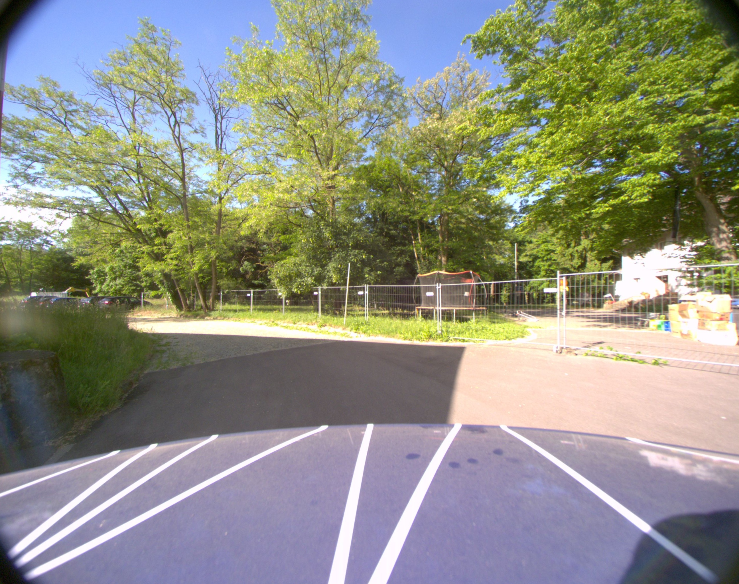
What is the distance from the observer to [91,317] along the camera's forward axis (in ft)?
24.1

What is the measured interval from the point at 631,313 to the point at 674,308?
735 inches

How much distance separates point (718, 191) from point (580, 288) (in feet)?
80.9

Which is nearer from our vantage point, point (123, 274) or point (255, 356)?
point (255, 356)

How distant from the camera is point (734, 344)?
7911 mm

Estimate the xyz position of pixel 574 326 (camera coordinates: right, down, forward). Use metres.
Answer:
(12.20, 1.87, 15.54)

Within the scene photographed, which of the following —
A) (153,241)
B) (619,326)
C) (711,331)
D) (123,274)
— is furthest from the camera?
(123,274)

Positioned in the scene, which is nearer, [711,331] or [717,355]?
[717,355]

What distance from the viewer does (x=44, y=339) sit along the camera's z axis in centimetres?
538

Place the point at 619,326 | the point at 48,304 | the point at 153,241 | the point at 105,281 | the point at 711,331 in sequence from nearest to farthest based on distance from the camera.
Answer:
the point at 48,304 < the point at 711,331 < the point at 619,326 < the point at 153,241 < the point at 105,281

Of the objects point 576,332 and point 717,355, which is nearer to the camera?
point 717,355

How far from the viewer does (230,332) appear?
472 inches

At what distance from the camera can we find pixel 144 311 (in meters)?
23.0

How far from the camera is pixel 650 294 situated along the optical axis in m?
26.4

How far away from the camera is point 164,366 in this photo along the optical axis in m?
6.34

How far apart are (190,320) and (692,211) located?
92.7 feet

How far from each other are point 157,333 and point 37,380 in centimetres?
1128

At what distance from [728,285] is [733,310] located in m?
2.02

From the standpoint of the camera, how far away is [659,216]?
11.5m

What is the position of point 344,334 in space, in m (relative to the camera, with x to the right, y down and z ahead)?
(-1.15, 1.69, 11.20)

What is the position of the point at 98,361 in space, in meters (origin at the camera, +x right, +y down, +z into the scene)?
(-5.53, 1.35, 5.27)

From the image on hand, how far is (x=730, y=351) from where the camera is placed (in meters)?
7.74

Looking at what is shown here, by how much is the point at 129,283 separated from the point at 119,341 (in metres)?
49.4
